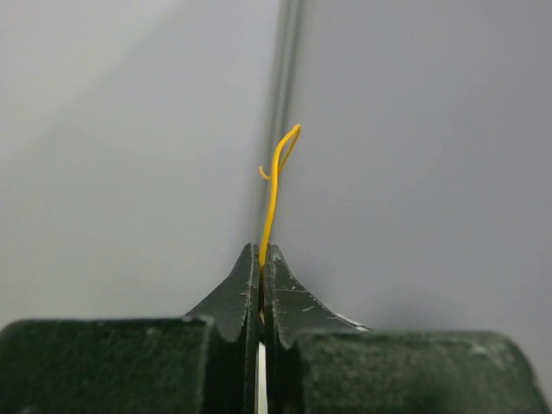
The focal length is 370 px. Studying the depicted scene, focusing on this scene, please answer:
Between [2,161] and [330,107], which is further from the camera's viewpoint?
[330,107]

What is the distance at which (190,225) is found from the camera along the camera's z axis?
72.1 cm

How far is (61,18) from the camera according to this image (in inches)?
18.03

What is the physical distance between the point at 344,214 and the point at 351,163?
0.105m

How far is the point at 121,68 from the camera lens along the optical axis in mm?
530

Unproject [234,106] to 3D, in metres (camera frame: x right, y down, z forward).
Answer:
(-0.081, -0.192, 0.712)

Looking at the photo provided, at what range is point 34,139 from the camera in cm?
47.2

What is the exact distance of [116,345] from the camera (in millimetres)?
33

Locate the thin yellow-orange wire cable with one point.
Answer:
(275, 186)

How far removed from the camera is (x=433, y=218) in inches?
25.89

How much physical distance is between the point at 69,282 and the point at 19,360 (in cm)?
62.1

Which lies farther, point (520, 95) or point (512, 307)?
point (512, 307)

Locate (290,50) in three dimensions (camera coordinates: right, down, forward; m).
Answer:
(0.028, -0.317, 0.755)

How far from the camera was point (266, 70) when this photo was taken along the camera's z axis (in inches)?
29.32

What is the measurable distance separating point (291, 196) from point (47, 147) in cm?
49.4

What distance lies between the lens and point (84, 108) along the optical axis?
50.9cm

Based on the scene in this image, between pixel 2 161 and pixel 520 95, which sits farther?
pixel 520 95

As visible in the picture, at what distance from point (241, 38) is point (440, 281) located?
1.849 ft
